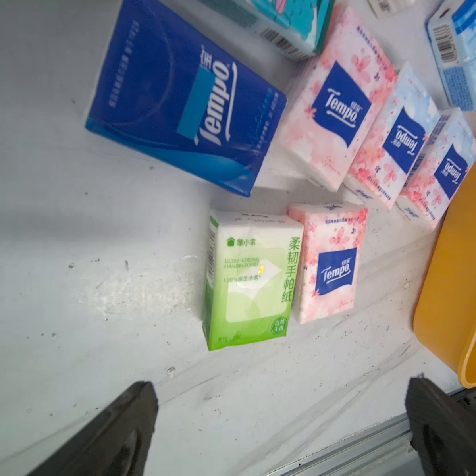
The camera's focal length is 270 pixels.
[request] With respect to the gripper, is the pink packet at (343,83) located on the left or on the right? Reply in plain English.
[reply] Relative to the end effector, the pink packet at (343,83) falls on the right.
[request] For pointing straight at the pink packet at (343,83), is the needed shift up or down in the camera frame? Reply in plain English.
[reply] In this camera frame, the fingers aim at the pink packet at (343,83) once they move up.
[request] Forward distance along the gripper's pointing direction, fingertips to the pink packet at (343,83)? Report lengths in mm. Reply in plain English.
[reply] Moving straight along its axis, the tool tip reaches the level of the pink packet at (343,83) after 93 millimetres.
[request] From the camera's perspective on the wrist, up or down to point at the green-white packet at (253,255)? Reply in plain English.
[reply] In the gripper's camera frame, the direction toward the green-white packet at (253,255) is up.
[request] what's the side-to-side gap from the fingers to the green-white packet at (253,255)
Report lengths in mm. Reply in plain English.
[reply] To be in line with the green-white packet at (253,255), the fingertips should slide 8 millimetres to the left.
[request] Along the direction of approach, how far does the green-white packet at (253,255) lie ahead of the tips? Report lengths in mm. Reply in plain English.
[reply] Only counting the approach direction, the green-white packet at (253,255) is forward of the fingertip plane by 63 millimetres.
